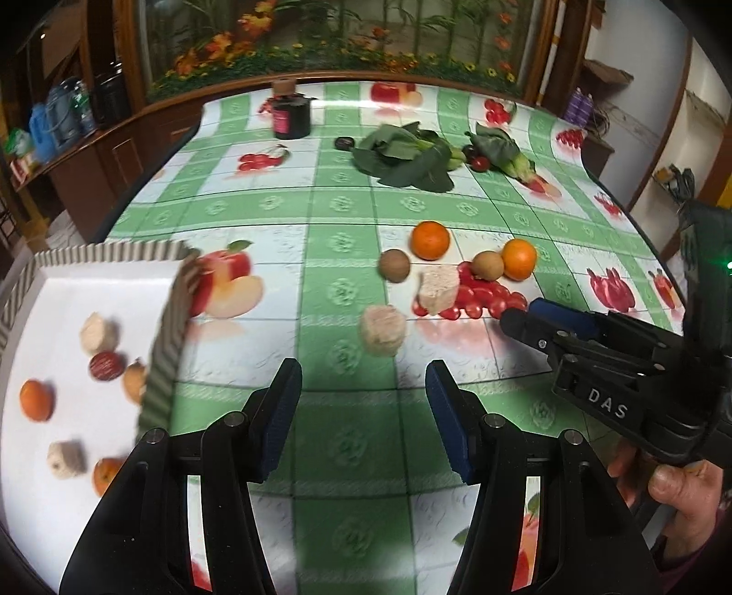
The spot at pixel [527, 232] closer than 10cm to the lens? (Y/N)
N

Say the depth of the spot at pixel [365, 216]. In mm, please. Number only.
242

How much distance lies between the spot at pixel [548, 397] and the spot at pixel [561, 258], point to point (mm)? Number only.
158

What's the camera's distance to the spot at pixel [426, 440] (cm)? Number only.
13.7

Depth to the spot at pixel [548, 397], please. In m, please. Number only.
0.152

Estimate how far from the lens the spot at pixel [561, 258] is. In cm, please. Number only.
23.6

